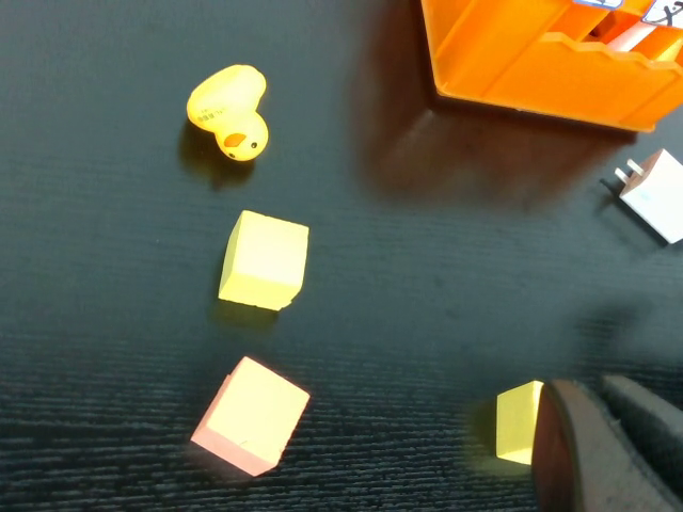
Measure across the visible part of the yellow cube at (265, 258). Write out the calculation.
Real size ≈ 4.8 cm
Edge pixels: (256, 305), (274, 219)
Apparent size = √((274 − 256)² + (305 − 219)²) = 88 px
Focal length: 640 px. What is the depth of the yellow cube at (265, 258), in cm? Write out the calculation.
Depth = focal length × real size ÷ apparent size = 640 × 4.8 ÷ 88 = 34.9 cm
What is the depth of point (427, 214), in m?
0.423
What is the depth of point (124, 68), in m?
0.385
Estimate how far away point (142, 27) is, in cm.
40.3
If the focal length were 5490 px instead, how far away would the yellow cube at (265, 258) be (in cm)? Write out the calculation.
Depth = focal length × real size ÷ apparent size = 5490 × 4.8 ÷ 88 = 299.5 cm
